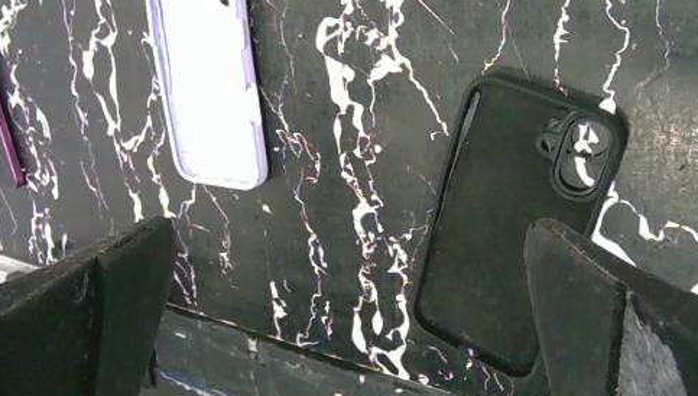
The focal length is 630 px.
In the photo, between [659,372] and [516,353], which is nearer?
[659,372]

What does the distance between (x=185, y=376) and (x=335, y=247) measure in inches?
8.71

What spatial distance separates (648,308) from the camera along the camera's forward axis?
0.288ft

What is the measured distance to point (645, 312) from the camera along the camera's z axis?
8.6 centimetres

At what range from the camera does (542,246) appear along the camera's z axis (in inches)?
5.23

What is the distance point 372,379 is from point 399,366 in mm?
30

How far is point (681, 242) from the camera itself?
0.877 ft

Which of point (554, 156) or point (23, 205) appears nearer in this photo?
point (554, 156)

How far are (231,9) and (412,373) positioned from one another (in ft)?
0.78

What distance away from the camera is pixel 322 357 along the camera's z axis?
1.395 ft

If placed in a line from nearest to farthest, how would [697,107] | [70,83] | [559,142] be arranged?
[697,107]
[559,142]
[70,83]

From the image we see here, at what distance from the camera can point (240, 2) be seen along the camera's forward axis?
1.154 feet

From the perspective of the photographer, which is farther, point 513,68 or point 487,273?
point 487,273

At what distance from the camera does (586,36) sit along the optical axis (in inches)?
10.23

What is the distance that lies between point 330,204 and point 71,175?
0.26 metres

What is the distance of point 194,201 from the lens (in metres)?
0.44

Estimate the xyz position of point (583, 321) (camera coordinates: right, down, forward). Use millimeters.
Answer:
(41, 21, 108)

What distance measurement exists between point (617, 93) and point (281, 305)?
0.844 feet

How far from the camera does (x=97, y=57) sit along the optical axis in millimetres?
447

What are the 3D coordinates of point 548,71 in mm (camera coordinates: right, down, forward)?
(90, -57, 274)

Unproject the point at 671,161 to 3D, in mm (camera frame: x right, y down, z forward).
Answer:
(137, -16, 258)

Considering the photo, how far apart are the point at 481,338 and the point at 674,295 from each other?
25.3 cm

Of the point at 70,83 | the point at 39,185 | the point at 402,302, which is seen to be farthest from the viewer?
the point at 39,185
